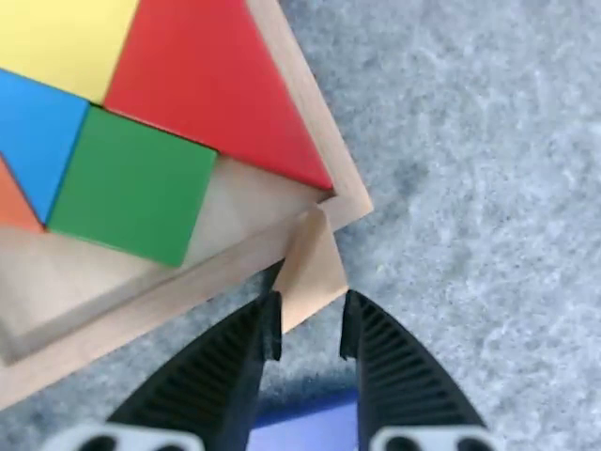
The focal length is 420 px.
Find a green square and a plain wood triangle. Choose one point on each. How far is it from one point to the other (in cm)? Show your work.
Green square: at (136, 180), depth ~ 11.5 cm
Plain wood triangle: at (312, 277), depth ~ 12.4 cm
Gap in the image plane ~ 5.5 cm
Depth gap = 12.4 - 11.5 = 0.9 cm
Total distance = sqrt(gap in the image plane**2 + depth gap**2) = sqrt(5.5**2 + 0.9**2) = 5.6 cm
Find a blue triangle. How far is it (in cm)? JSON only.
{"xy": [40, 116], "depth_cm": 10.9}
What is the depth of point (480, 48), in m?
0.155
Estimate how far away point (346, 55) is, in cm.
14.1
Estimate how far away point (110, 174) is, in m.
0.114
